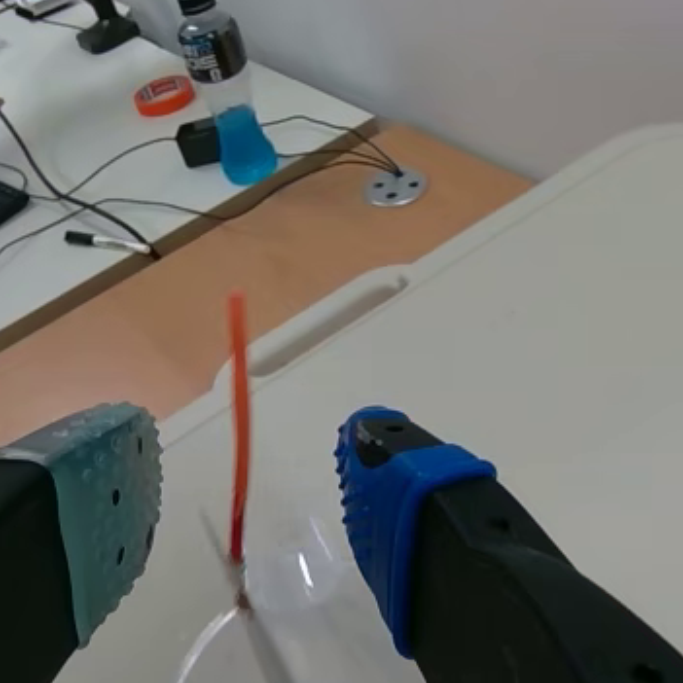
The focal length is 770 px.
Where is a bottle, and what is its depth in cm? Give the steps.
Position in the image: (213, 43)
Endpoints: (202, 91), (248, 76)
Apparent span = sqrt((248 - 202)**2 + (91 - 76)**2) = 48 px
True span ~ 5.7 cm
Depth = focal length * true span / apparent span = 770 * 5.7 / 48 = 91.4 cm
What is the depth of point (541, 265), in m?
0.414
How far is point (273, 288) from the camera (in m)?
0.818
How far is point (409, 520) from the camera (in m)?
0.087
